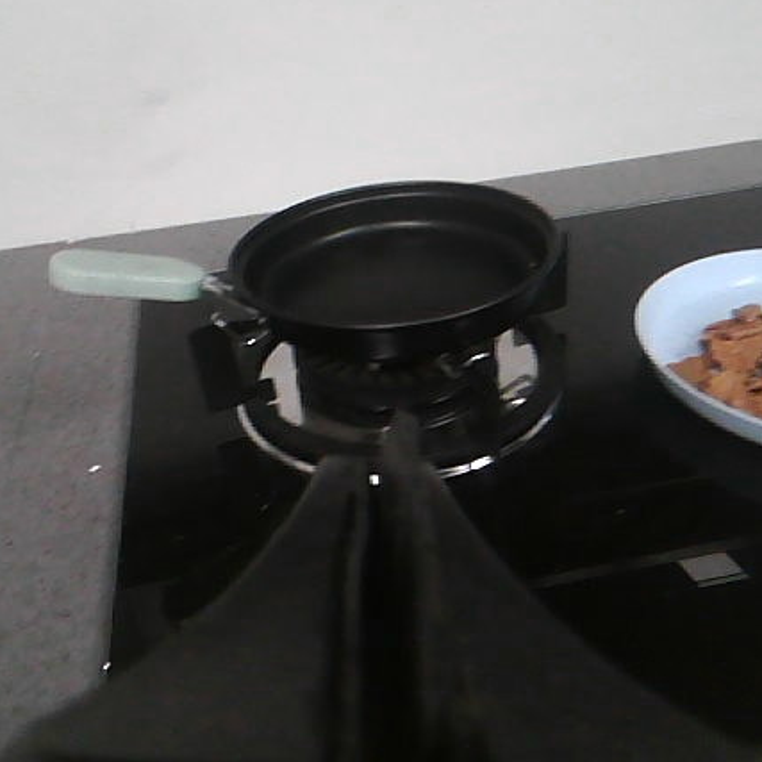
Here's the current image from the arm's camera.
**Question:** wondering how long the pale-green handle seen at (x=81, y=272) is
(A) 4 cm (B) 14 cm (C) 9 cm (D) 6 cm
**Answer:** D

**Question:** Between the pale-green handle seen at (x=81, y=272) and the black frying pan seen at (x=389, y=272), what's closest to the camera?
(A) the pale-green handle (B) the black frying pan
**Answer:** A

